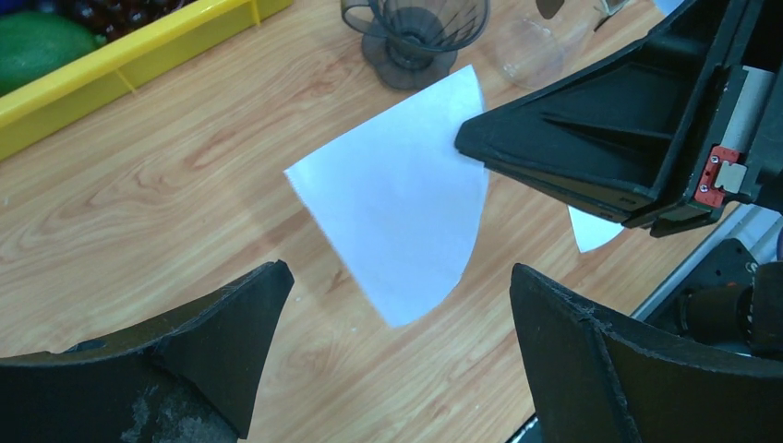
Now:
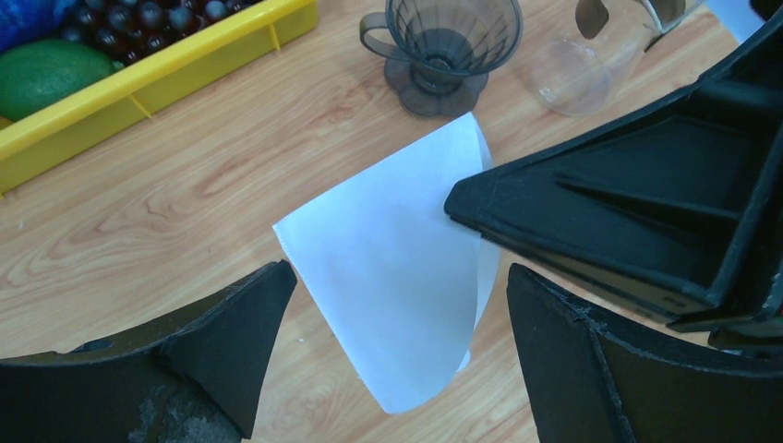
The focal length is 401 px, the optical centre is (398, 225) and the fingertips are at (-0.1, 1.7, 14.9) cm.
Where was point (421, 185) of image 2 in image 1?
[430, 127]
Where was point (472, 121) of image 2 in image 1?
[471, 72]
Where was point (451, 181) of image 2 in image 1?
[458, 121]
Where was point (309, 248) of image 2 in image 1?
[324, 187]
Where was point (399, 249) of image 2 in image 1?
[410, 181]
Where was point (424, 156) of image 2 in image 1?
[431, 102]
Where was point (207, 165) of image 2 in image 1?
[195, 138]
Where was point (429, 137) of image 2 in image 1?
[434, 85]
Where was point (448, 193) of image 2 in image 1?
[456, 131]
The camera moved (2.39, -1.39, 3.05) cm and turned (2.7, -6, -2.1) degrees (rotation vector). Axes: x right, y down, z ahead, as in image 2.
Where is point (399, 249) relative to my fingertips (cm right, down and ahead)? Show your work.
In image 1: (410, 181)
Lens distortion: small
Corrected for the turn = (410, 181) rotated by (-2.7, 6, 2.1) degrees = (453, 201)
Parallax in x = 453 - 399 = 54 px
Pixels from centre = 453 - 398 = 55 px
Depth = (focal length × move right - pixels from centre × move ahead) / parallax = (401 × 2.39 - 55 × 3.05) / 54 = (958.39 - 167.75) / 54 = 790.64 / 54 = 14.6 cm
Right of the camera = (x - centre x) × depth / focal length = (399 - 398) × 14.6 / 401 = 0.0 cm
Down from the camera = (y - centre y) × depth / focal length = (249 - 225) × 14.6 / 401 = 0.9 cm
From the fingertips = (right, down, depth) - fingertips = (0.0, 0.9, 14.6) - (-0.1, 1.7, 14.9) = (0.1, -0.8, -0.3) cm
Would closing now pinch that exact spot? yes
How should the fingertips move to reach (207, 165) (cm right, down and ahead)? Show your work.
In image 1: (195, 138)
Lens distortion: small
Corrected for the turn = (195, 138) rotated by (-2.7, 6, 2.1) degrees = (250, 155)
Parallax in x = 250 - 207 = 43 px
Pixels from centre = 250 - 398 = -148 px
Depth = (focal length × move right - pixels from centre × move ahead) / parallax = (401 × 2.39 - (-148) × 3.05) / 43 = (958.39 - (-451.4)) / 43 = 1409.79 / 43 = 32.8 cm
Right of the camera ≈ -15.8 cm
Down from the camera ≈ -4.9 cm
From the fingertips = (right, down, depth) - fingertips = (-15.8, -4.9, 32.8) - (-0.1, 1.7, 14.9) = (-15.7, -6.6, 17.9) cm
Would closing now pinch that exact spot? no
